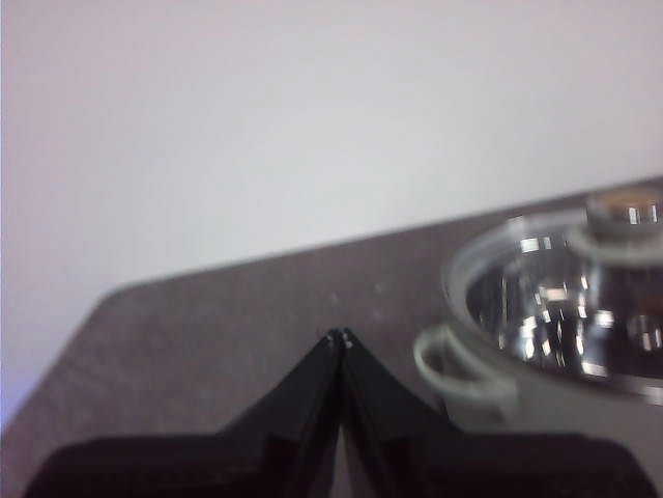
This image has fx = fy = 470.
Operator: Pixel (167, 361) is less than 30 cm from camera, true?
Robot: No.
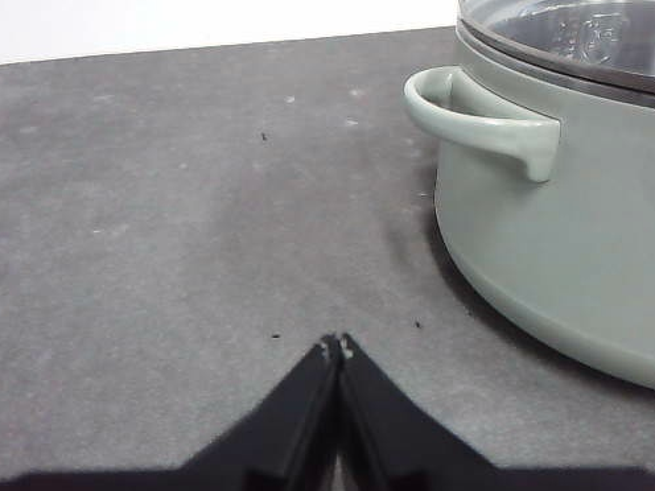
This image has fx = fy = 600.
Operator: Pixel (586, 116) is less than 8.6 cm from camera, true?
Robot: No.
